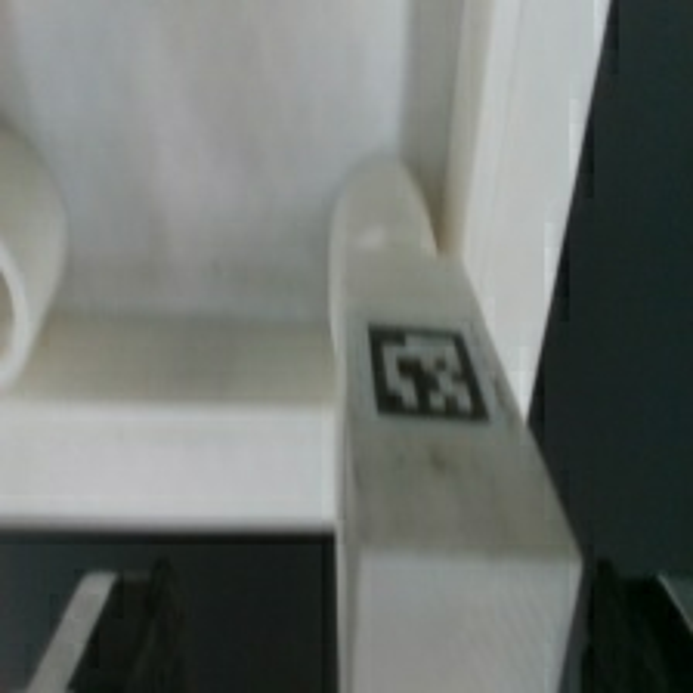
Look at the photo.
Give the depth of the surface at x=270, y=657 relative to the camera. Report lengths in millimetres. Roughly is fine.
235

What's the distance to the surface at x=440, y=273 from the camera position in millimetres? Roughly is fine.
118

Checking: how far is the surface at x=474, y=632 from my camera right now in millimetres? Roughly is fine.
73

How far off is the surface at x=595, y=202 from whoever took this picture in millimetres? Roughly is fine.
162

